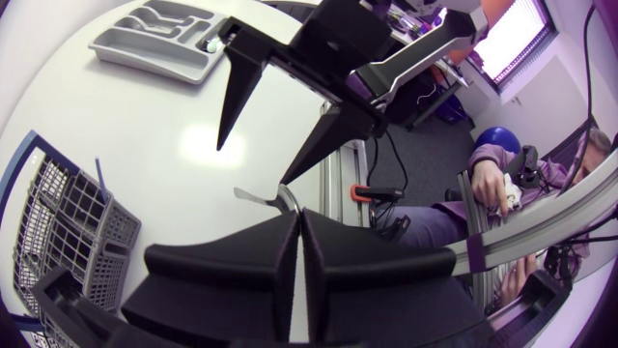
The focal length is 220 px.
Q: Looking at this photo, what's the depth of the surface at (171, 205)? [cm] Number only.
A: 28.9
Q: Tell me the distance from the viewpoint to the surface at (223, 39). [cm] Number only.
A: 15.1
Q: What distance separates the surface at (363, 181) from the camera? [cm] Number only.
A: 39.3
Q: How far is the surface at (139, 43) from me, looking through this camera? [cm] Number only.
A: 37.5
